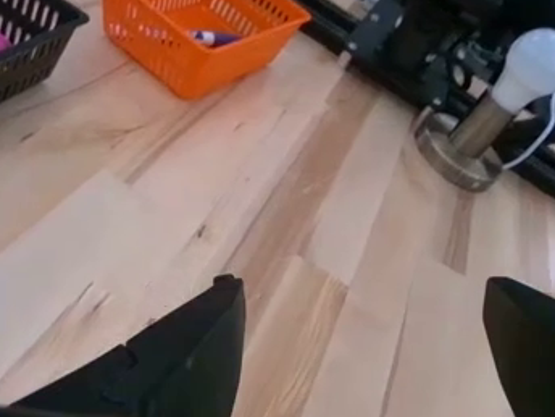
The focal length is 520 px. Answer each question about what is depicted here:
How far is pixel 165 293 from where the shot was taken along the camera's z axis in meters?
0.293

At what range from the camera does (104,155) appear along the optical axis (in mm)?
340

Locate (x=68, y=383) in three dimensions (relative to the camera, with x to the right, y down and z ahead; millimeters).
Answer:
(-25, 21, 65)

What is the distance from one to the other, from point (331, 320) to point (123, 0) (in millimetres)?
266

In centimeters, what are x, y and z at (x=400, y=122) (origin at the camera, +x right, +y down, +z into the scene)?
(12.8, -8.9, 53.2)

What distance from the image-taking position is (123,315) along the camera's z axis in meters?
0.275

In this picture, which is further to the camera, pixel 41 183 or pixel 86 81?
pixel 86 81

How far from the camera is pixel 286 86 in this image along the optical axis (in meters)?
0.484

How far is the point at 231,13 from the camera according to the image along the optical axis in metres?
0.499

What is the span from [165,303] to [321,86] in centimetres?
29.8

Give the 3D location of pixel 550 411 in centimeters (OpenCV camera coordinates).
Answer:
(4.4, 3.2, 7.9)

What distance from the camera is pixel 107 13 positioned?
402 millimetres

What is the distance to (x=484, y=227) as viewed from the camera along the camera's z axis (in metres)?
0.470

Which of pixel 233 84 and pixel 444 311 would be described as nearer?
pixel 444 311

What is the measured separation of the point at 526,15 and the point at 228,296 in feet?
6.989

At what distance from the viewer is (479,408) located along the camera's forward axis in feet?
1.079

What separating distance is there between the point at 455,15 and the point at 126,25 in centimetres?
31.2

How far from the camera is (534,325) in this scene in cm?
8.3

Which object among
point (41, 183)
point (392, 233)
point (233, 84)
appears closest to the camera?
point (41, 183)

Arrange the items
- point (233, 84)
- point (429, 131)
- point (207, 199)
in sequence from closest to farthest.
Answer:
point (207, 199) < point (233, 84) < point (429, 131)

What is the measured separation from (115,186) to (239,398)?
0.485 ft

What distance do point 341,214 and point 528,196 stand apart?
27.0 cm

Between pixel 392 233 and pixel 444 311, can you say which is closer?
pixel 444 311
